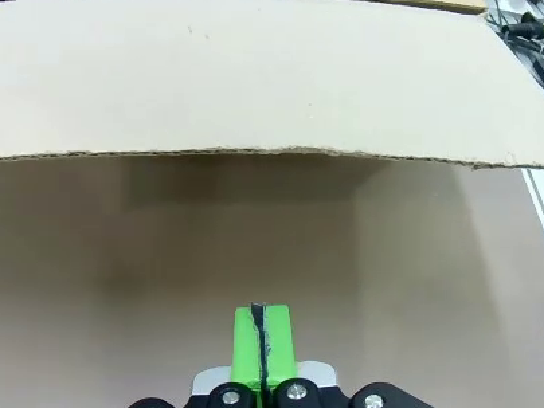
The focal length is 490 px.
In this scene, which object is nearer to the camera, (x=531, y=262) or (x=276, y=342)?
(x=276, y=342)

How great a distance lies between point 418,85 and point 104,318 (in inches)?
7.44

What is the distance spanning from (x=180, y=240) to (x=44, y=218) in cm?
8.3

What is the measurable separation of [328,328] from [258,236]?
0.217ft

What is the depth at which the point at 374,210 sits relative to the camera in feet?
0.987

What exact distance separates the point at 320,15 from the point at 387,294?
15.5 centimetres

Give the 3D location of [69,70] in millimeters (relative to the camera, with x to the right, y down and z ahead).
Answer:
(-78, -52, 172)

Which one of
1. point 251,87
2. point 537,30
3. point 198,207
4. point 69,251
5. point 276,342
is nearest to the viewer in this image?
point 276,342

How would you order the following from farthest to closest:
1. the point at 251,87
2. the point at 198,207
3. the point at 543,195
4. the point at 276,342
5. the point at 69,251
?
the point at 543,195
the point at 198,207
the point at 69,251
the point at 251,87
the point at 276,342

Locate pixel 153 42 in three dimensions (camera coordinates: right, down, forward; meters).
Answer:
(-0.048, -0.068, 0.191)

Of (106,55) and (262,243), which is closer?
(106,55)

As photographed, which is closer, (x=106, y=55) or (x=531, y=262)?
(x=106, y=55)

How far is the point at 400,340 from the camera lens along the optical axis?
25.4 centimetres

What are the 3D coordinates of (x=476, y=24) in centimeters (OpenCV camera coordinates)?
(11.8, -10.0, 24.8)

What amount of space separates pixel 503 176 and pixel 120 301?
0.273 m

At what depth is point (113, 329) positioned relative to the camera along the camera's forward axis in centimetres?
23.6

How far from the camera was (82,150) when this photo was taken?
14.2 cm

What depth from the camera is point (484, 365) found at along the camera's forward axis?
0.821ft

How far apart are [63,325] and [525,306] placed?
0.271 m

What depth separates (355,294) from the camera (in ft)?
0.874

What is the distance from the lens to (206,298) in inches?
9.96

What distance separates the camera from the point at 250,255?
0.272 meters

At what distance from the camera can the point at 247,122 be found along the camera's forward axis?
0.158 m
